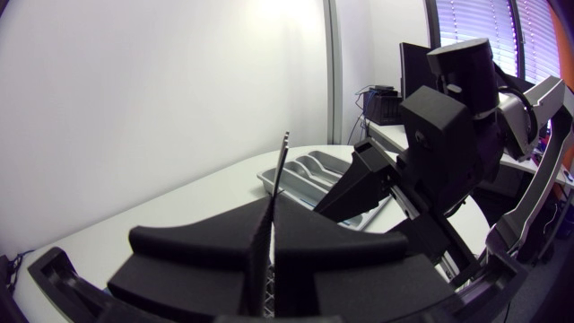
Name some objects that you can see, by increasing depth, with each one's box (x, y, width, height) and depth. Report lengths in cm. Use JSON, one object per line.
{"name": "gray cutlery tray", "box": [257, 151, 130, 80], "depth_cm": 59.6}
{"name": "black computer monitor", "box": [399, 42, 37, 57], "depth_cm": 92.7}

